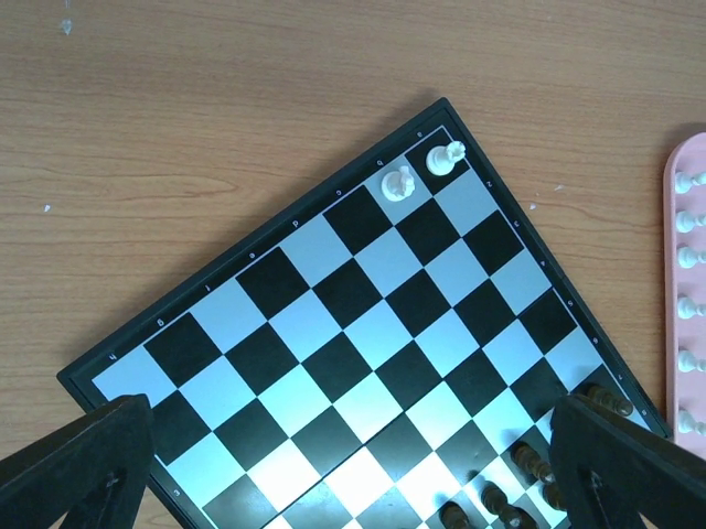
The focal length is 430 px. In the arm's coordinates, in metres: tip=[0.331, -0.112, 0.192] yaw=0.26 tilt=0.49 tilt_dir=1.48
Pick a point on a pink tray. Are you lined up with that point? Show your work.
Pink tray: pixel (685, 333)
Going straight down, the gripper lands at: (303, 332)
Offset right in the picture: about 0.281 m
Offset up in the picture: about -0.010 m
Picture right, in the arm's axes = (cos(yaw), sin(yaw)) = (cos(0.26), sin(0.26)) = (0.966, 0.257)
Picture up, in the arm's axes = (-sin(yaw), cos(yaw)) = (-0.257, 0.966)
Move = offset right * picture right + offset up * picture up = 0.281 * (0.966, 0.257) + (-0.010) * (-0.257, 0.966) = (0.274, 0.063) m
New position = tip + move = (0.331, -0.112) + (0.274, 0.063) = (0.605, -0.049) m
Length of the move = sqrt(0.274^2 + 0.063^2) = 0.281 m
Lined up (within 0.02 m)? 0.281 >= 0.02, so no
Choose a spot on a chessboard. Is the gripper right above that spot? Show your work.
Chessboard: pixel (349, 374)
Going straight down, the gripper lands at: (303, 332)
Offset right in the picture: about 0.027 m
Offset up in the picture: about -0.026 m
Picture right, in the arm's axes = (cos(yaw), sin(yaw)) = (cos(0.26), sin(0.26)) = (0.966, 0.257)
Picture up, in the arm's axes = (-sin(yaw), cos(yaw)) = (-0.257, 0.966)
Move = offset right * picture right + offset up * picture up = 0.027 * (0.966, 0.257) + (-0.026) * (-0.257, 0.966) = (0.033, -0.018) m
New position = tip + move = (0.331, -0.112) + (0.033, -0.018) = (0.364, -0.130) m
Length of the move = sqrt(0.033^2 + (-0.018)^2) = 0.038 m
Lined up (within 0.02 m)? 0.038 >= 0.02, so no
